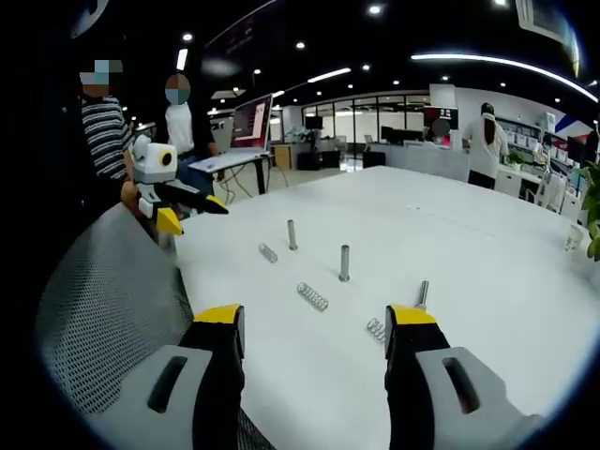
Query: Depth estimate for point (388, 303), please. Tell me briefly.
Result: 9.2 inches.
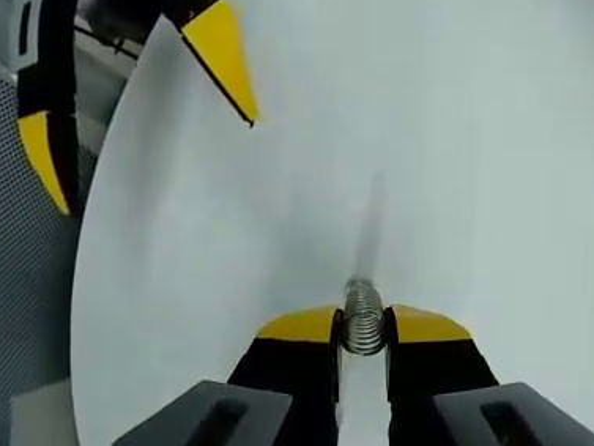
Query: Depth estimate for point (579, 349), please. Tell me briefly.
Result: 6.6 inches.
